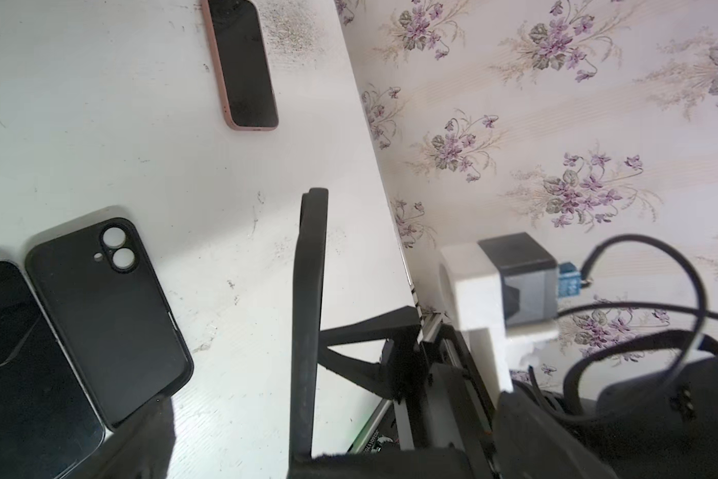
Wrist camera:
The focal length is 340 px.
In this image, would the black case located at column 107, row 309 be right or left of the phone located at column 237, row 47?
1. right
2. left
2. left

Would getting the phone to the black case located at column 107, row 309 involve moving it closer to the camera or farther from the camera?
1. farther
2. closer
2. closer

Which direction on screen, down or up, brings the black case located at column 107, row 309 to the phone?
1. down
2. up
2. up

